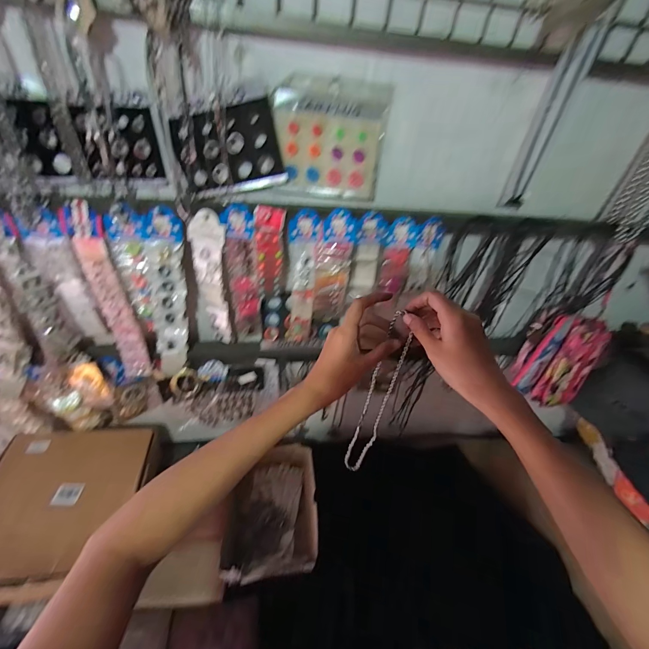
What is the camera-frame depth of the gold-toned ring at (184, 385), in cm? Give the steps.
Edges: (184, 367), (184, 399)
Real size across the view ≈ 5.9 cm
Size in the image = 399 − 367 = 32 px
Focal length ≈ 320 px
Distance = focal length × real size / size in the image = 320 × 5.9 / 32 = 59.0 cm
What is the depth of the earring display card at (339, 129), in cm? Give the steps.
Edges: (331, 75), (331, 197)
Real size across the view ≈ 16.4 cm
Size in the image = 197 − 75 = 122 px
Distance = focal length × real size / size in the image = 320 × 16.4 / 122 = 43.0 cm
